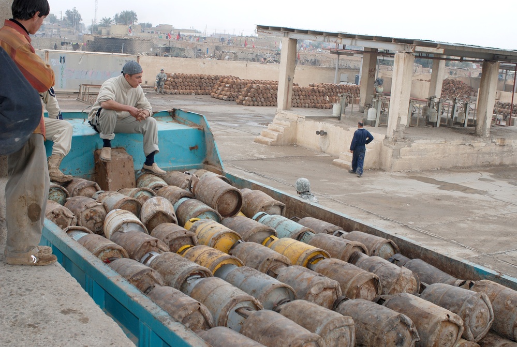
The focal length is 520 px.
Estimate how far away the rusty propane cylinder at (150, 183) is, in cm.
647.7
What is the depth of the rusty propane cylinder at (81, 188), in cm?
585.2
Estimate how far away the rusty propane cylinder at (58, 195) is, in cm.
554.7
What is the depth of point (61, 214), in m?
4.836
